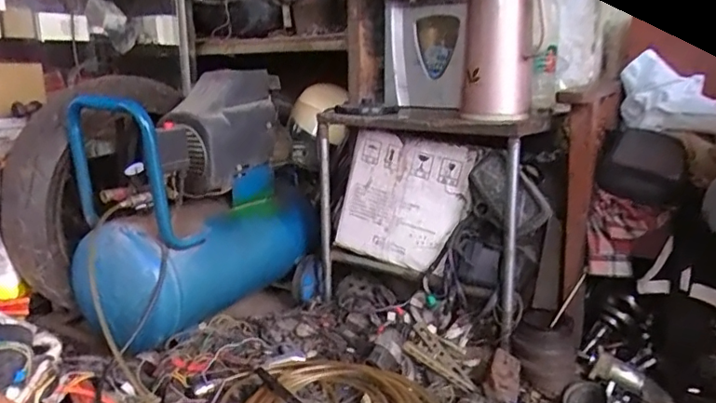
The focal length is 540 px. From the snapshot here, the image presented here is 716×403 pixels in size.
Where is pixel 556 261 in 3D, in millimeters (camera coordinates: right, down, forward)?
(420, 128, 1143)

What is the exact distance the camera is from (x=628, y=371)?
1.049m

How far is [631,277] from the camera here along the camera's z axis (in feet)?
3.539

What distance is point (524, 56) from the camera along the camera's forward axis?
1.191 metres

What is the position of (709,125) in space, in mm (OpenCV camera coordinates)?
(766, -167, 1176)

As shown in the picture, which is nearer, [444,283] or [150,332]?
[150,332]

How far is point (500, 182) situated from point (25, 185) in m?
0.980

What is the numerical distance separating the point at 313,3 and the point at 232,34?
0.278 metres

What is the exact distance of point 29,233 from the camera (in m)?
1.135

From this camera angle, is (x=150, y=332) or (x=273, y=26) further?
(x=273, y=26)

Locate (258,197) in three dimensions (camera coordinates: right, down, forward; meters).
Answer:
(-0.251, -0.009, 1.363)

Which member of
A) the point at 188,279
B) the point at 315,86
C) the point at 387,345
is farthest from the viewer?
the point at 315,86

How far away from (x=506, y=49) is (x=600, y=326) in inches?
25.12

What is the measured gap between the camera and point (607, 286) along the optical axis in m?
1.137

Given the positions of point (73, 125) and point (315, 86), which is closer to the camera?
point (73, 125)

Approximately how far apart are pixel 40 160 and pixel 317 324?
2.213 ft

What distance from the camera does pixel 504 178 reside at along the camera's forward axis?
1.131 m

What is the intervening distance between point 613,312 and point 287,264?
82.1cm

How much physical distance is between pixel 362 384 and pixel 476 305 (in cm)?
33.8

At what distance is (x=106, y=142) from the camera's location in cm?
150.6

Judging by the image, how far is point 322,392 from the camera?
102.3 cm

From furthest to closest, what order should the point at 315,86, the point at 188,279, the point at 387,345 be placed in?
the point at 315,86
the point at 188,279
the point at 387,345

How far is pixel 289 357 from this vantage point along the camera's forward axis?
43.84 inches
